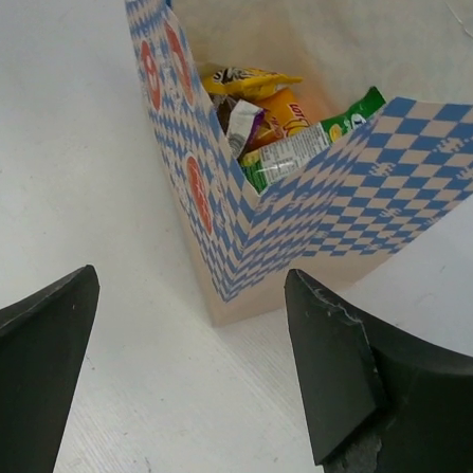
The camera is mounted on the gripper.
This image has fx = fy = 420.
Which way is the dark wrapper at pixel [224, 110] from the fingertips, left or right, and how far in m?

right: 0.020 metres

Along the line the hand is pointing, how far ahead of the fingertips does the green bag at pixel [357, 108] lie in m?

approximately 0.229 metres

To center the gripper on the yellow pack at pixel [246, 78], go left or right?

right

Along the gripper's pointing direction, would the orange pouch at pixel [285, 110] lie beyond a 0.1 metres advance? Answer yes or no.

yes

Operator check: the orange pouch at pixel [285, 110] left or right of TCP?

right

What lateral correction lines the TCP up with the green bag at pixel [357, 108] in m?

right: 0.134 metres

